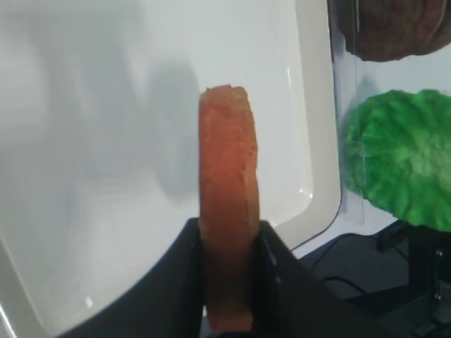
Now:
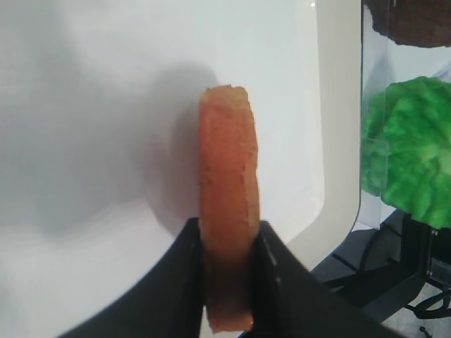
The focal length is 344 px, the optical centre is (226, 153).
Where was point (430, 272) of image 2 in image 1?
[438, 296]
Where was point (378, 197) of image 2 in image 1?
[360, 193]
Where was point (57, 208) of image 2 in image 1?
[97, 152]
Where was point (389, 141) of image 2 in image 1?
[368, 145]
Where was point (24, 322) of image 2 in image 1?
[65, 234]
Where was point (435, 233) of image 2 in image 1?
[440, 253]
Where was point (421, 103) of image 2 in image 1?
[390, 111]
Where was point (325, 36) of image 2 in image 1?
[305, 54]
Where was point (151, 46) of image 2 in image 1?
[168, 49]
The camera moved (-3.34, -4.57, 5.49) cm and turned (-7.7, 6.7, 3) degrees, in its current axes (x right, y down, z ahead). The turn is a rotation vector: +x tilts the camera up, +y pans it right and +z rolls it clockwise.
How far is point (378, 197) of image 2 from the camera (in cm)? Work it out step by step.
In image 1: (360, 193)
Lens distortion: small
Corrected for the turn = (360, 193) rotated by (7.7, -6.7, -3) degrees = (316, 140)
Disparity in x = 316 − 378 = -62 px
Pixels from centre = 316 − 226 = 90 px
Depth = (focal length × move right − pixels from centre × move ahead) ÷ disparity = (344 × (-3.34) − 90 × 5.49) ÷ (-62) = (-1148.96 − 494.1) ÷ (-62) = -1643.06 ÷ (-62) = 26.5 cm
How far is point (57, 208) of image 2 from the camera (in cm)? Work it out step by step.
In image 1: (97, 152)
Lens distortion: small
Corrected for the turn = (97, 152) rotated by (7.7, -6.7, -3) degrees = (46, 112)
Disparity in y = 112 − 208 = -96 px
Pixels from centre = 112 − 153 = -41 px
Depth = (focal length × move down − pixels from centre × move ahead) ÷ disparity = (344 × (-4.57) − (-41) × 5.49) ÷ (-96) = (-1572.08 − (-225.09)) ÷ (-96) = -1346.99 ÷ (-96) = 14.0 cm
